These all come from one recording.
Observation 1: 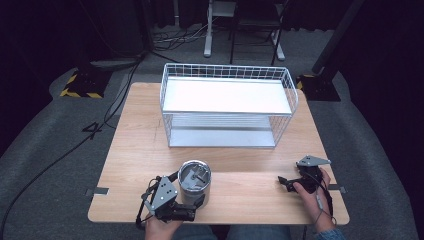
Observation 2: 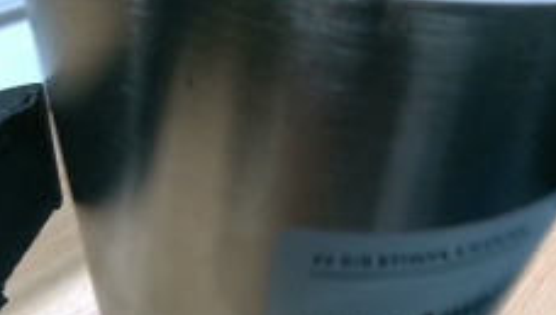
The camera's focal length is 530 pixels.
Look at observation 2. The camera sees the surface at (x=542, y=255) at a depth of 0.231 metres.
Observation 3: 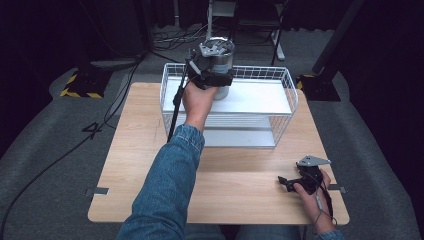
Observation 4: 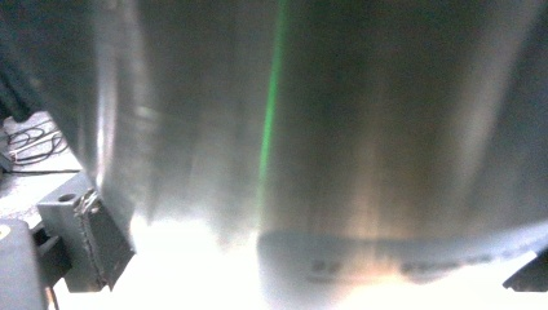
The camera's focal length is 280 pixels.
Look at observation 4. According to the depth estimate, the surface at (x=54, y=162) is 1.400 metres from the camera.
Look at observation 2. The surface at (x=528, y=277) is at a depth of 0.221 metres.
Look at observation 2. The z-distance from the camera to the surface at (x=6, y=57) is 0.289 metres.
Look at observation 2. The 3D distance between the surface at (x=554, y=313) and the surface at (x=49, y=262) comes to 0.197 metres.
